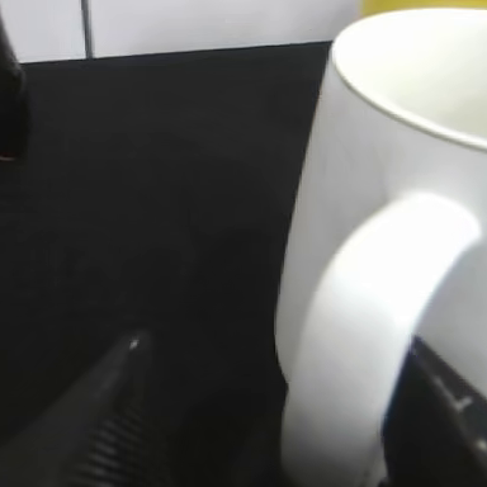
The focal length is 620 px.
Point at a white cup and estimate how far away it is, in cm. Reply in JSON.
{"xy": [477, 213], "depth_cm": 10.5}
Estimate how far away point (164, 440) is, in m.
0.14
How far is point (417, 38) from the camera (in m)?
0.15
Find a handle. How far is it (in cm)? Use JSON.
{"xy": [382, 278], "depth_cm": 9.4}
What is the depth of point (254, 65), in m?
0.34
